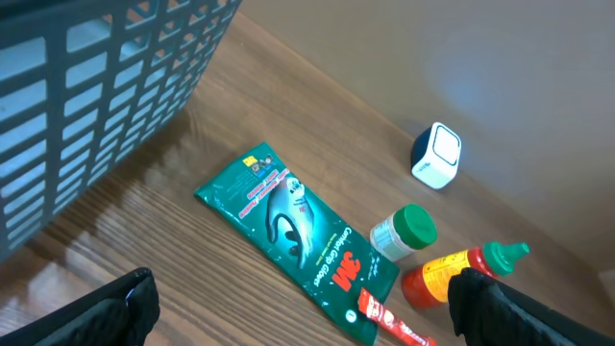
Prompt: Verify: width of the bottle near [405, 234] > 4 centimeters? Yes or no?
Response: Yes

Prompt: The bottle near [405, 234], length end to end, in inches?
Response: Around 3.8 inches long.

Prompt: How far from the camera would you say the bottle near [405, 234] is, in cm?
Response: Approximately 44.4 centimeters.

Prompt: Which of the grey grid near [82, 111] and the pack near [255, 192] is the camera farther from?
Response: My answer is the pack.

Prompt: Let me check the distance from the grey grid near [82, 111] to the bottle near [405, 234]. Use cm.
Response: Around 39.5 centimeters, point to point.

